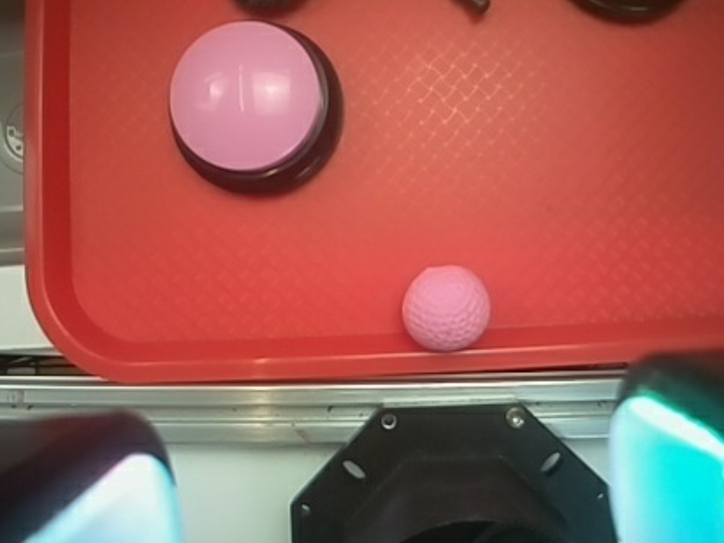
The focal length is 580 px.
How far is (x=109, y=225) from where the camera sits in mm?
303

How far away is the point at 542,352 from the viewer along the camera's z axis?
0.282 meters

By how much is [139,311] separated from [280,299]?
2.84 inches

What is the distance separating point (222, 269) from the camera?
300 mm

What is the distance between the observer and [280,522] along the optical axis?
0.296 meters

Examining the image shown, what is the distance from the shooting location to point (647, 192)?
11.44 inches

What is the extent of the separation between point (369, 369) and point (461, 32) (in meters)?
0.181

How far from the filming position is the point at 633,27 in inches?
11.50

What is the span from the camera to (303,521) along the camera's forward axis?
0.905 feet

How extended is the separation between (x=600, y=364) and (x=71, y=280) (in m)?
0.273

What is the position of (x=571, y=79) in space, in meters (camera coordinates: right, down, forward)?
(0.110, -0.101, 0.293)

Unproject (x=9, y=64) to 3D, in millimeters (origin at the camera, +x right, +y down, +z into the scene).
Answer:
(-193, -112, 310)

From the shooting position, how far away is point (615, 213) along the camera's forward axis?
0.291 meters

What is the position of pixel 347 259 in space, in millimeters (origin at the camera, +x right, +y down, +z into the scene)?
(-8, -6, 297)

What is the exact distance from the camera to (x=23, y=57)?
1.016 feet

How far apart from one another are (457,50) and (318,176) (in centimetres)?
9.9

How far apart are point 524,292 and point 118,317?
0.681 ft

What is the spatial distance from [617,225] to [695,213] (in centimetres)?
4.3
